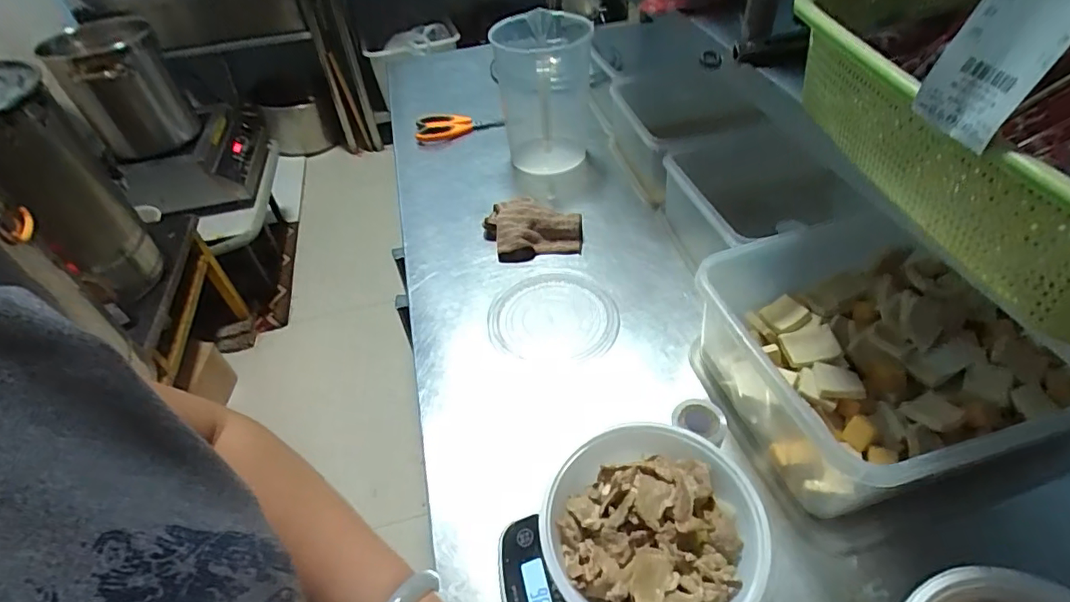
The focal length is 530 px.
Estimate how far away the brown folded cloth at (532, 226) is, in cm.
81.4
